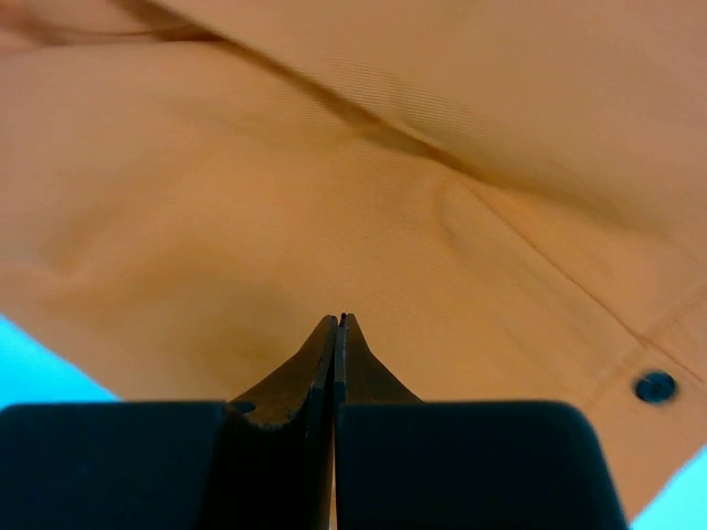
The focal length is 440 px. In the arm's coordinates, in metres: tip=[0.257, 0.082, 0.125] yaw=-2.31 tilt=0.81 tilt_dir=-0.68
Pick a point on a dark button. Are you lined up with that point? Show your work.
Dark button: at (655, 385)
Going straight down, the gripper lands at: (359, 291)
Gap right in the picture: about 0.165 m
Gap up in the picture: about -0.054 m
Picture right, in the arm's axes = (cos(yaw), sin(yaw)) = (cos(-2.31), sin(-2.31)) = (-0.674, -0.739)
Picture up, in the arm's axes = (-sin(yaw), cos(yaw)) = (0.739, -0.674)
Move = gap right * picture right + gap up * picture up = 0.165 * (-0.674, -0.739) + (-0.054) * (0.739, -0.674) = (-0.151, -0.086) m
Goal = tip + move = (0.257, 0.082) + (-0.151, -0.086) = (0.106, -0.004) m
Length of the move = sqrt((-0.151)^2 + (-0.086)^2) = 0.174 m
Lined up (within 0.02 m)? 0.174 >= 0.02, so no
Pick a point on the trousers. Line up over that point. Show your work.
Trousers: at (331, 166)
Going straight down, the gripper lands at: (359, 291)
Gap right in the picture: about -0.013 m
Gap up in the picture: about 0.069 m
Picture right, in the arm's axes = (cos(yaw), sin(yaw)) = (cos(-2.31), sin(-2.31)) = (-0.674, -0.739)
Picture up, in the arm's axes = (-sin(yaw), cos(yaw)) = (0.739, -0.674)
Move = gap right * picture right + gap up * picture up = -0.013 * (-0.674, -0.739) + 0.069 * (0.739, -0.674) = (0.060, -0.037) m
Goal = tip + move = (0.257, 0.082) + (0.060, -0.037) = (0.317, 0.045) m
Length of the move = sqrt(0.060^2 + (-0.037)^2) = 0.070 m
Lined up to begin with (within 0.02 m)? 0.070 >= 0.02, so no
